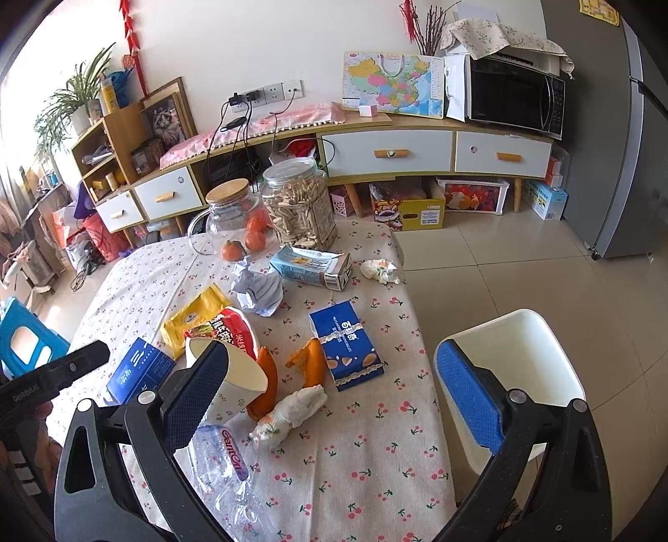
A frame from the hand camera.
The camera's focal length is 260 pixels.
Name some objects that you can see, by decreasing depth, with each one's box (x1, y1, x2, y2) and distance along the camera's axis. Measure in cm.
clear jar: [187, 179, 271, 261]; 42.1 cm
yellow plastic wrapper: [161, 284, 231, 360]; 37.7 cm
white trash bin: [436, 309, 586, 475]; 37.4 cm
clear jar: [261, 158, 336, 251]; 36.7 cm
crumpled white tissue: [360, 259, 401, 285]; 36.7 cm
crumpled white tissue: [230, 256, 283, 317]; 33.9 cm
dark blue box: [310, 301, 384, 391]; 27.4 cm
dark blue box: [107, 338, 175, 404]; 26.6 cm
crumpled white tissue: [249, 385, 327, 449]; 22.1 cm
white paper cup: [186, 338, 268, 425]; 21.1 cm

